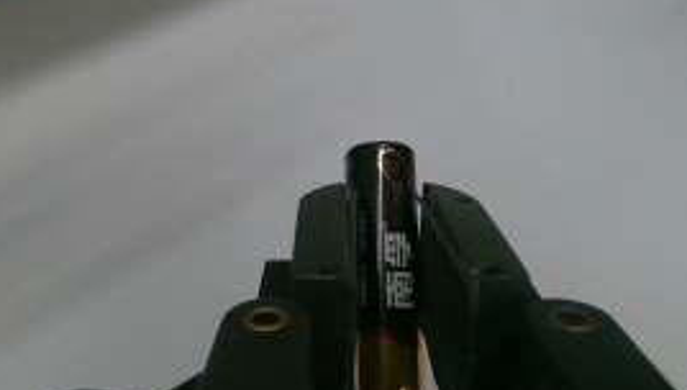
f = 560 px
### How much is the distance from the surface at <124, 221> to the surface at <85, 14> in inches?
3.6 inches.

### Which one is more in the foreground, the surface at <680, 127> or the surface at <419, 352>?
The surface at <419, 352>.

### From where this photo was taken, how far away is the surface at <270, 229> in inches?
6.9 inches.

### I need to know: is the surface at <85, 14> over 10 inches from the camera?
No.

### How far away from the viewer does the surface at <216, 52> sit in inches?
8.2 inches.

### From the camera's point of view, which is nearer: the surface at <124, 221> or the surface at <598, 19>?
The surface at <124, 221>.

